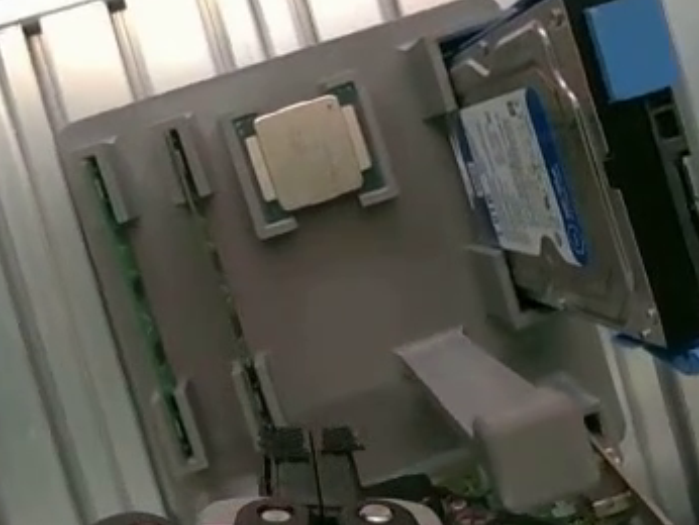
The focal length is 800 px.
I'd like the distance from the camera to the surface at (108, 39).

13.7 inches from the camera.

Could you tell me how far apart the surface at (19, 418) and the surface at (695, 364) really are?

Looks like 11.2 inches.

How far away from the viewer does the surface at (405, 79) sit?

It's roughly 14.1 inches from the lens.

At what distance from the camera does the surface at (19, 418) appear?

Maybe 14.1 inches.

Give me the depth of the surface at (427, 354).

14.0 inches from the camera.

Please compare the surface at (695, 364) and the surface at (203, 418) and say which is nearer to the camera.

The surface at (695, 364) is closer.

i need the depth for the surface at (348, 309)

It's 14.3 inches away.

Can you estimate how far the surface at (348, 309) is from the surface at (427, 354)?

About 1.6 inches.

